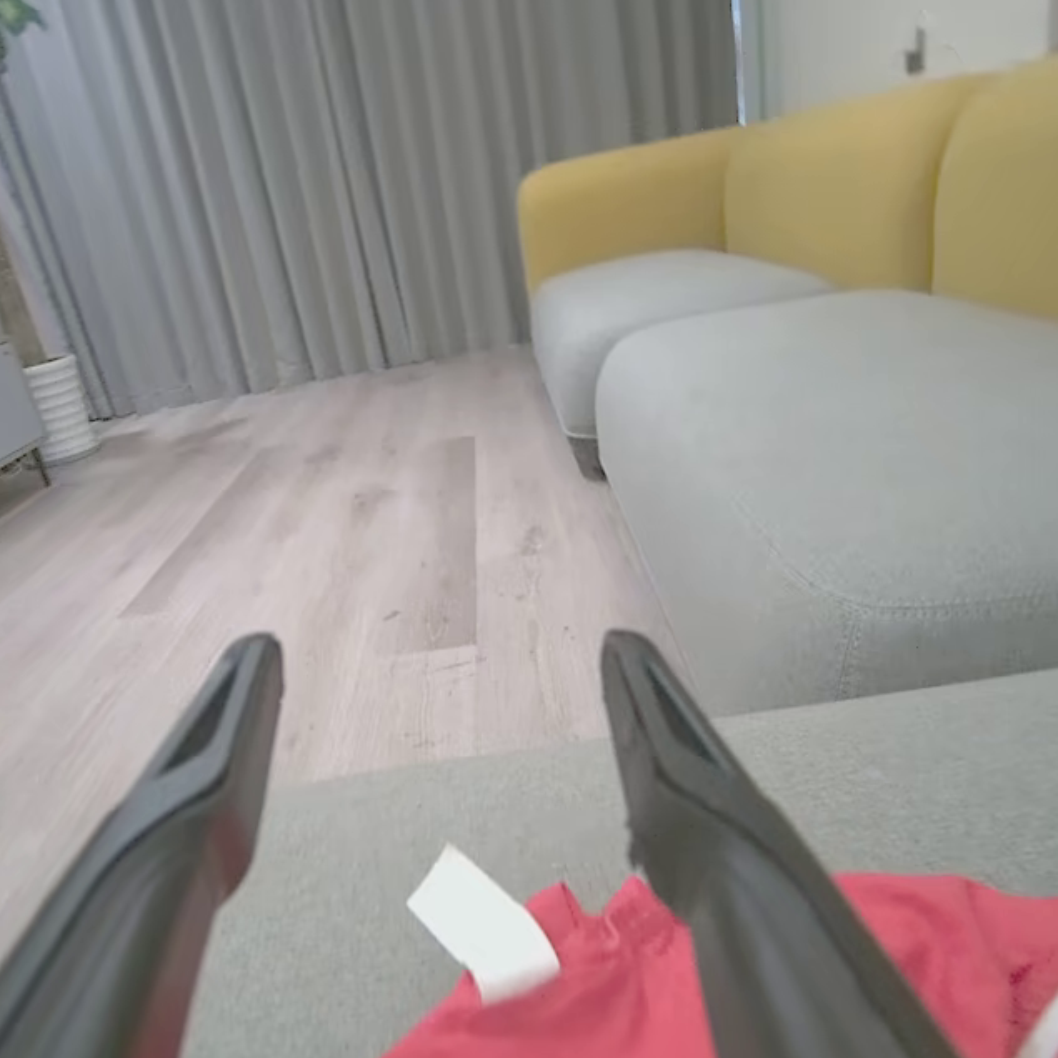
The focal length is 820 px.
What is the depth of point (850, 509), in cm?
62.8
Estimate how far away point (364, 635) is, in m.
1.340
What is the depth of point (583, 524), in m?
1.598
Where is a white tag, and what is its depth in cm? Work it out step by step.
Location: (482, 925)
Edge pixels: (449, 951), (514, 900)
Size in pixels = sqrt((514 - 449)^2 + (951 - 900)^2) = 83 px
Real size ≈ 2.5 cm
Depth = focal length * real size / size in pixels = 820 * 2.5 / 83 = 24.7 cm
